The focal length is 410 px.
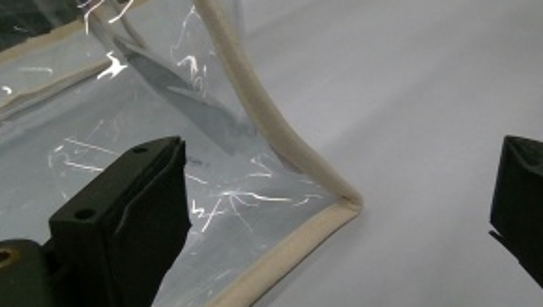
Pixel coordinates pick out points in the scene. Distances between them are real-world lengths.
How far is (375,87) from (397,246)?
0.378ft

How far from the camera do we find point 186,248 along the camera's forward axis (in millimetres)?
186

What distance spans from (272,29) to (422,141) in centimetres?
17.5

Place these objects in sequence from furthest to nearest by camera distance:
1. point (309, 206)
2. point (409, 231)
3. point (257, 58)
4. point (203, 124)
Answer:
point (257, 58) → point (203, 124) → point (309, 206) → point (409, 231)

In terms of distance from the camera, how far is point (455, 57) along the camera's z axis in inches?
9.96

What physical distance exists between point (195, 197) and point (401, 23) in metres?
0.202

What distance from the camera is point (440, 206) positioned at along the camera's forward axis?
0.560 ft

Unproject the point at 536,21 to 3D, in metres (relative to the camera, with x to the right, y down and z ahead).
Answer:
(0.185, -0.092, 0.266)

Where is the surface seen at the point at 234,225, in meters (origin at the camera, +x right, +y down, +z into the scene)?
(-0.016, 0.033, 0.188)

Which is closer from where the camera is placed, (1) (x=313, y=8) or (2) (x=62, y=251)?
(2) (x=62, y=251)

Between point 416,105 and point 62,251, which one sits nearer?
point 62,251

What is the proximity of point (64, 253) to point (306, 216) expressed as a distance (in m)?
0.122

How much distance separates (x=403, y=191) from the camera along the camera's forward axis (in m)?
0.181

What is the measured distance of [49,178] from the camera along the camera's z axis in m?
0.243

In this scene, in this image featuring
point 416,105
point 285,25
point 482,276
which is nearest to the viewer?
point 482,276

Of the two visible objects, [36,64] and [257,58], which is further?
[36,64]

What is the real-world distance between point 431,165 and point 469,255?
0.167 feet

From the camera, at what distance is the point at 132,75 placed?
1.034 feet

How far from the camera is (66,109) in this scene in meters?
0.297

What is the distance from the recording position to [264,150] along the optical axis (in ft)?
0.728

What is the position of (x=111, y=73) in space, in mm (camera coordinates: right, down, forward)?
(-120, -60, 323)

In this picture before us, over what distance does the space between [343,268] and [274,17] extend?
246mm

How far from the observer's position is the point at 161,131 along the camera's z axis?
255mm
